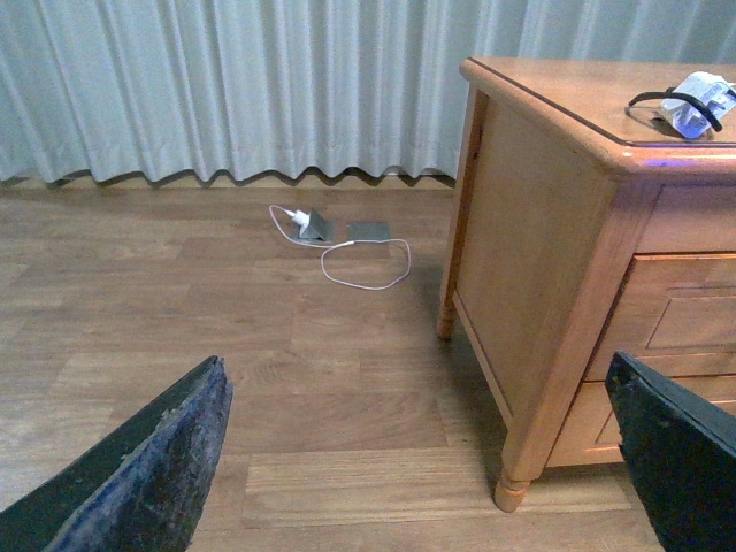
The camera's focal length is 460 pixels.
* **finger-to-nightstand at pixel (541, 265) gap:** 16.5 inches
